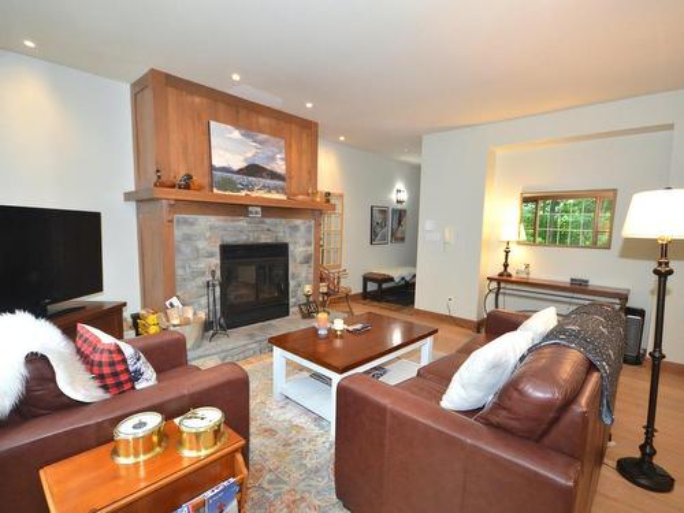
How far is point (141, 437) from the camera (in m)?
1.14
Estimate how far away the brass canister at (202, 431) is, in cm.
118.7
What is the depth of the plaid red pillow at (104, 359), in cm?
141.9
